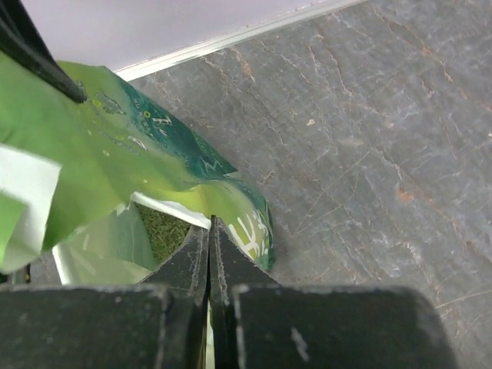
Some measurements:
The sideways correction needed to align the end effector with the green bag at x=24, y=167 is 5.2 cm left.
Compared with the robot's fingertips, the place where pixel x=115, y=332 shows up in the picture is lower.
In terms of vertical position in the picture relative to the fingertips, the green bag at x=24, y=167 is further up.
